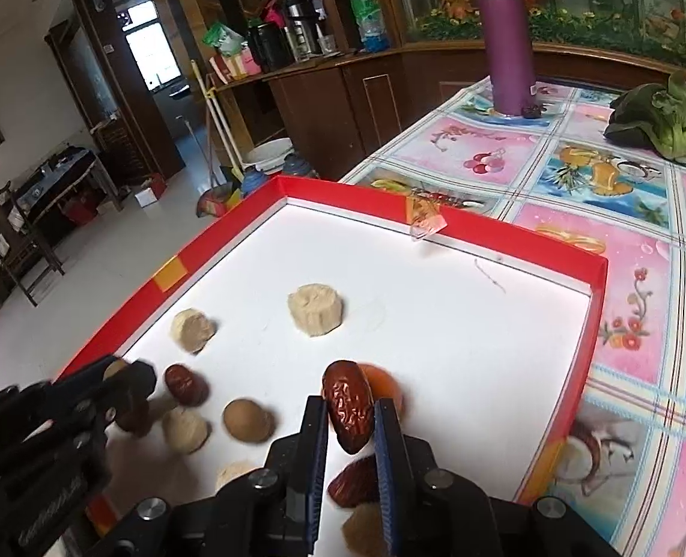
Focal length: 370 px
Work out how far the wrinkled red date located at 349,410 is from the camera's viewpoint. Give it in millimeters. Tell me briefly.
The wrinkled red date located at 349,410 sits 111 mm from the camera.
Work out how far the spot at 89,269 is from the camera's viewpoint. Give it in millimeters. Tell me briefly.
The spot at 89,269 sits 2242 mm from the camera.
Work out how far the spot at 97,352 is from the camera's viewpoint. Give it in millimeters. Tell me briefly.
The spot at 97,352 sits 208 mm from the camera.
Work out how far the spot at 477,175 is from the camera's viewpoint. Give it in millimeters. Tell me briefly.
The spot at 477,175 sits 301 mm from the camera.
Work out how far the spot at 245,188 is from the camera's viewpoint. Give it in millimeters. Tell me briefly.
The spot at 245,188 sits 1555 mm from the camera.
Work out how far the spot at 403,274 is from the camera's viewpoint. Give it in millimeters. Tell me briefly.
The spot at 403,274 sits 218 mm from the camera.
